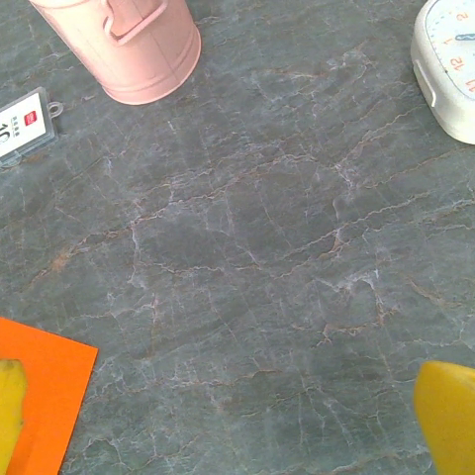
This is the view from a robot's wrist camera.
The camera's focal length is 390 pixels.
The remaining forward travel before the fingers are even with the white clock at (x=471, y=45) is 0.167 meters.
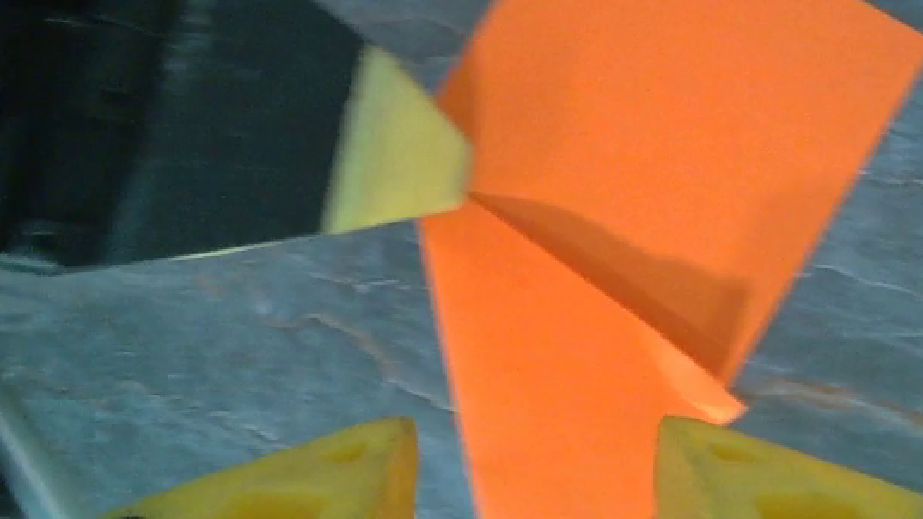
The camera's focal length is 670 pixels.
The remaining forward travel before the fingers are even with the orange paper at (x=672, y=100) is 0.110 meters.
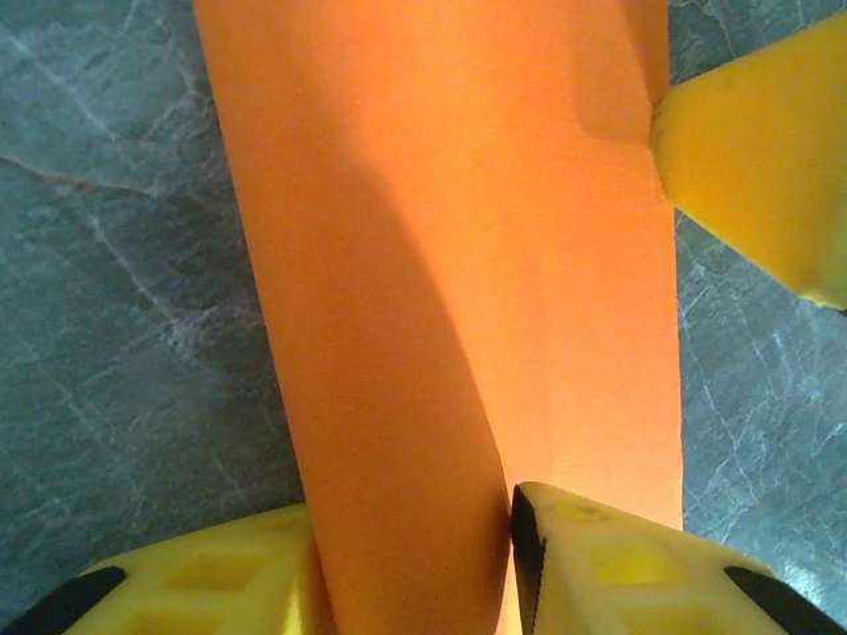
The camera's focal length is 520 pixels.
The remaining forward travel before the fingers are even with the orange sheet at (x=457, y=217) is 0.015 meters.
